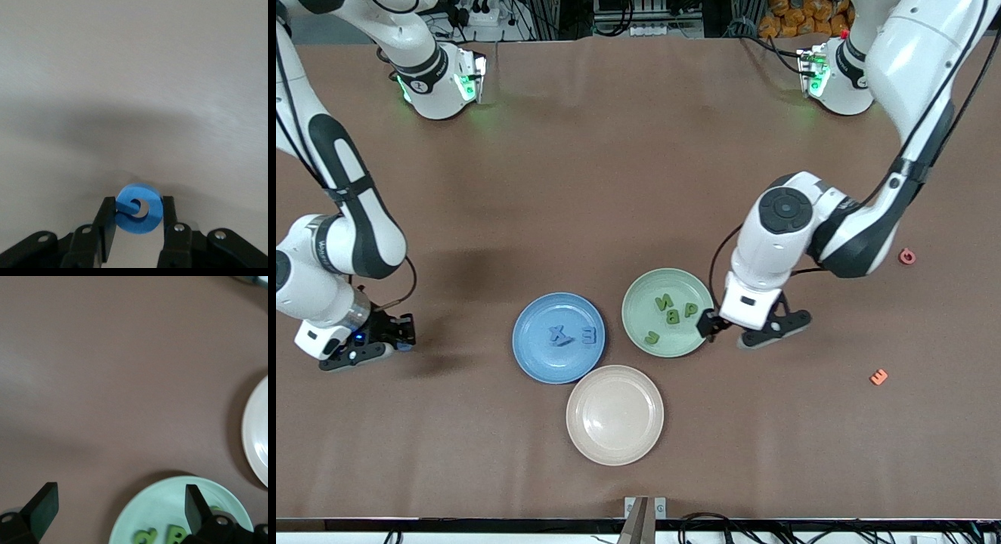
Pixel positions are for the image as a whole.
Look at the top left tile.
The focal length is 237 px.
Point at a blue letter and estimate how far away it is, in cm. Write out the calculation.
Pixel: (138, 209)
Endpoints: (139, 183), (139, 234)
Size in the image = 234 − 183 = 51 px
Physical size ≈ 3.2 cm
Distance from the camera = focal length × physical size ÷ size in the image = 237 × 3.2 ÷ 51 = 14.9 cm
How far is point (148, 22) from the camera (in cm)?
18.7
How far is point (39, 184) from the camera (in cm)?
19.5
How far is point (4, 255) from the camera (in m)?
0.10
